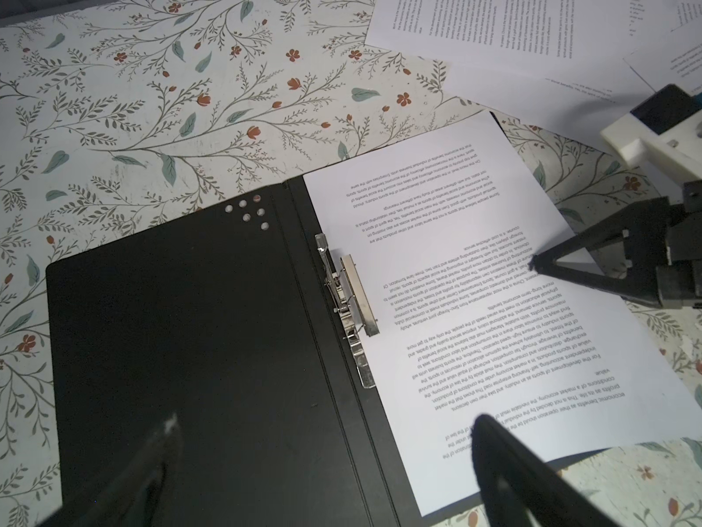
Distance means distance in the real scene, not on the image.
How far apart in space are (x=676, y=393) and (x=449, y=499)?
210mm

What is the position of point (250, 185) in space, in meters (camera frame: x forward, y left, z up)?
(0.303, 0.107, 0.077)

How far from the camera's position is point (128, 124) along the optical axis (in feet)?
1.03

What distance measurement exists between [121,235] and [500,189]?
38.8 centimetres

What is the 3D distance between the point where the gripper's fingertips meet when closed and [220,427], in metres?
0.20

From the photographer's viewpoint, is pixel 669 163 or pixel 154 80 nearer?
pixel 669 163

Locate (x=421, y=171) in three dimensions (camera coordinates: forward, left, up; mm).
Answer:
(314, -71, 88)

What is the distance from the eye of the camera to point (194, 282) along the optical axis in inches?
10.66

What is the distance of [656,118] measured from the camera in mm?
234

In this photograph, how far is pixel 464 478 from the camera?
24.5 centimetres

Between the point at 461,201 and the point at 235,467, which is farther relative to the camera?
the point at 461,201

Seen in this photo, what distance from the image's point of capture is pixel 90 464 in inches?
8.98

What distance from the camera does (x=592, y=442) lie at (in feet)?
0.85

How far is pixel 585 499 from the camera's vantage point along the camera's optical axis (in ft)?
0.22

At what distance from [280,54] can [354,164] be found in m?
0.17

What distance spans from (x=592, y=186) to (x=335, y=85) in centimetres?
28.7

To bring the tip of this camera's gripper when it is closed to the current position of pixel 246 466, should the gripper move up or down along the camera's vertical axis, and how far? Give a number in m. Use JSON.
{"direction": "down", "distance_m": 0.105}

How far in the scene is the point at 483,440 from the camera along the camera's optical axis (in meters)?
0.09

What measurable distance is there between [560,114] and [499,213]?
0.446ft

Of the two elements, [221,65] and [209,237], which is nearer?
[209,237]

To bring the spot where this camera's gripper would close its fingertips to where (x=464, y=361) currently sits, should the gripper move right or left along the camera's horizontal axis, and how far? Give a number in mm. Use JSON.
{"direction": "right", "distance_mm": 107}

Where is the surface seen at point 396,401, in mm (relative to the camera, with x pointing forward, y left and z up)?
(256, -37, -109)

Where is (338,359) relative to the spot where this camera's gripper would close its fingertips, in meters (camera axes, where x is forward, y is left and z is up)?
(0.167, 0.003, -0.028)

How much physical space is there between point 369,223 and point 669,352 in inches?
11.02

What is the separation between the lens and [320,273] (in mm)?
280
